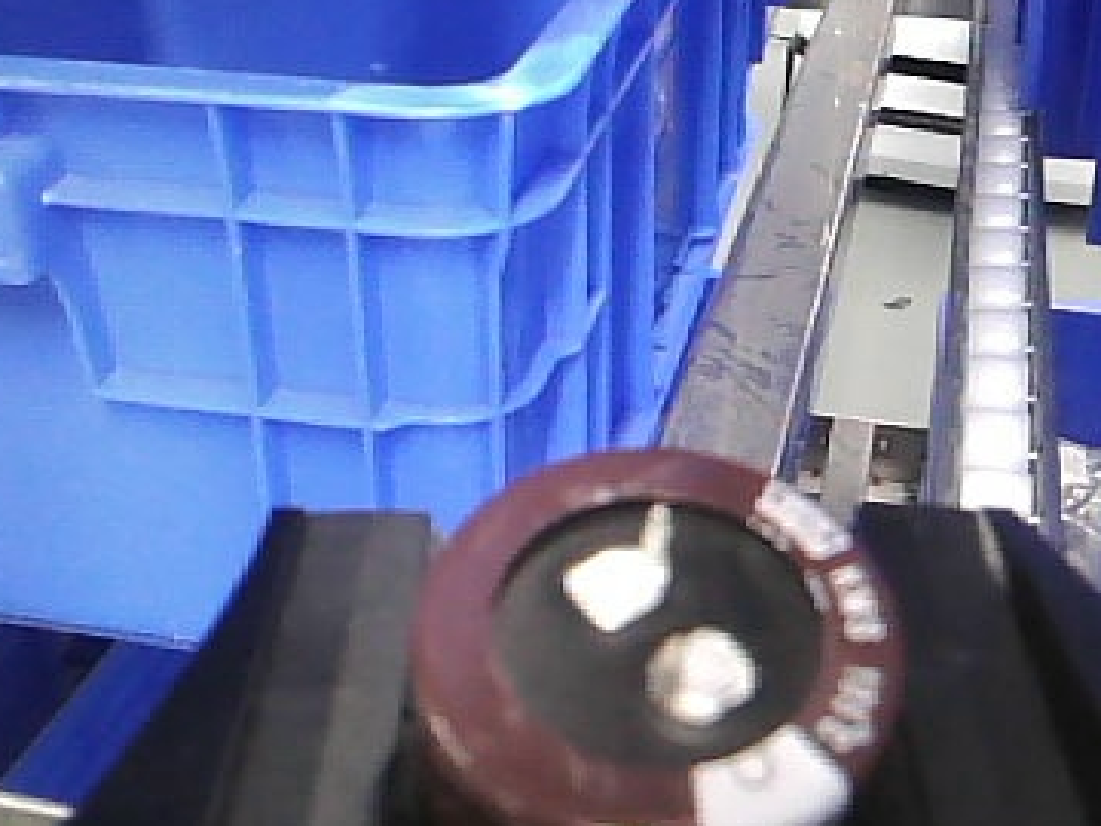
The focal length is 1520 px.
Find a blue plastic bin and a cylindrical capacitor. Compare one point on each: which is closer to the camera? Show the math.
Blue plastic bin: at (206, 209), depth ~ 30.6 cm
Cylindrical capacitor: at (662, 656), depth ~ 8.6 cm
Compare the depths: 8.6 < 30.6
Closer: cylindrical capacitor
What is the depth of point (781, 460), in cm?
44.9
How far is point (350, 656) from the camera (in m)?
0.092
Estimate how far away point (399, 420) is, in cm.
32.8
